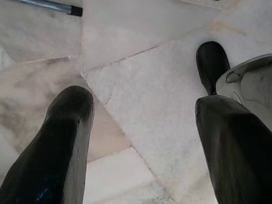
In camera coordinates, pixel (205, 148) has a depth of 3.8 in.
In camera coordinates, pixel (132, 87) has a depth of 25.6 in.
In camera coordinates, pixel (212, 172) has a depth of 3.6 in.
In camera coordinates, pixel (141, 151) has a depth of 26.7 in.
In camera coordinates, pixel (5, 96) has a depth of 28.0 in.
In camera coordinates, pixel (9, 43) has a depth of 26.6 in.
